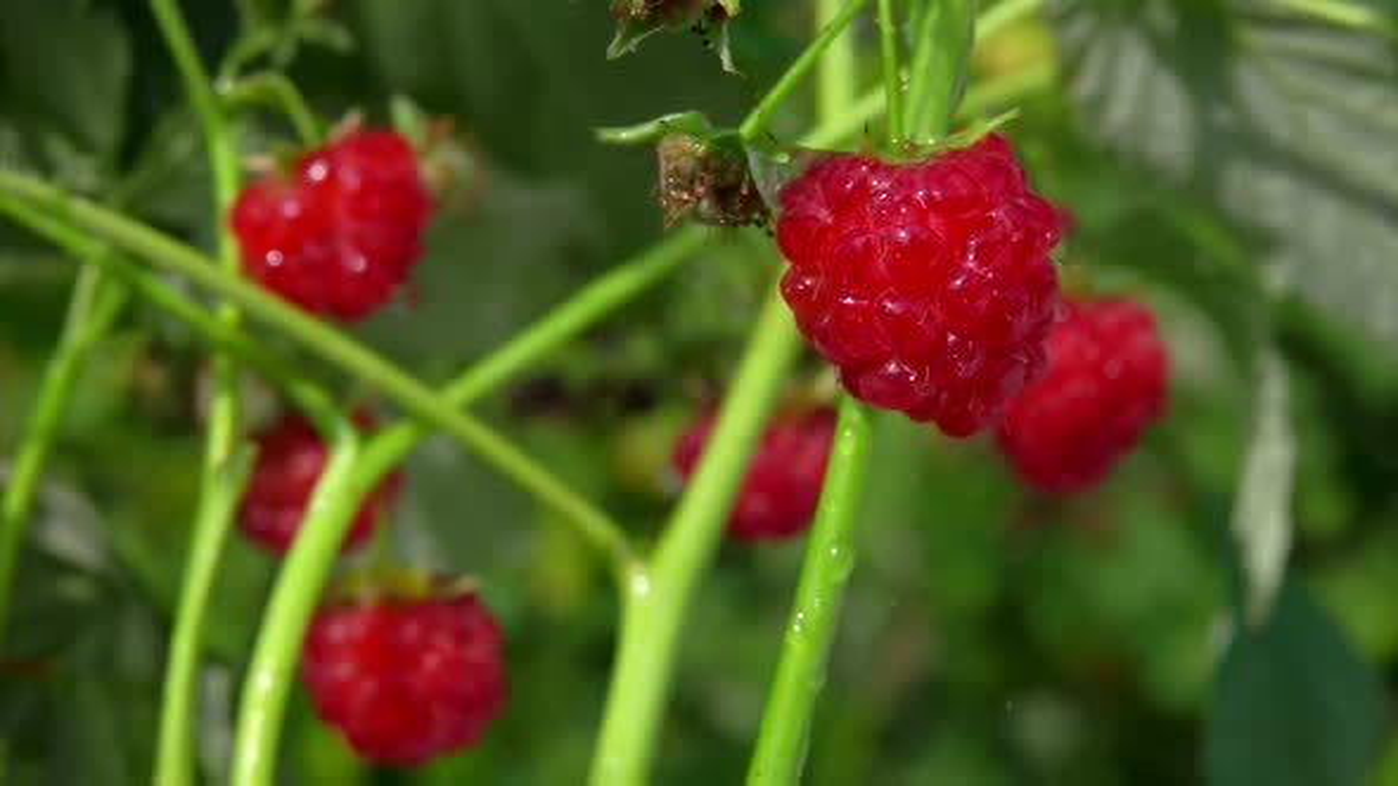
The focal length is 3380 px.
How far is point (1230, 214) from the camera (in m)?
0.362
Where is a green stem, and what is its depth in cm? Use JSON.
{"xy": [278, 100], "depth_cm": 30.1}
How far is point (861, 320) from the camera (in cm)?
23.8
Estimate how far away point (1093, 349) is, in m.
0.341
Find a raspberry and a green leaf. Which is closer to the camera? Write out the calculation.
Raspberry: pixel (922, 278), depth ≈ 24.0 cm
Green leaf: pixel (1266, 491), depth ≈ 36.4 cm
Comparison: 24.0 < 36.4
Closer: raspberry
